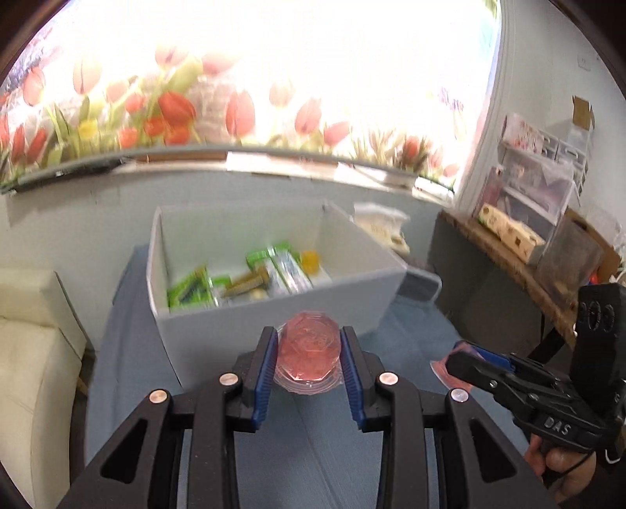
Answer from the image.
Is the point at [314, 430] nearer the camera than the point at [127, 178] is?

yes

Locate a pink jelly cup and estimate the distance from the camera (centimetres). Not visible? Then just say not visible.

[308, 347], 11.6 centimetres

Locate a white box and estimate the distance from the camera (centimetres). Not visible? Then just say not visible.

[274, 317], 21.3 centimetres

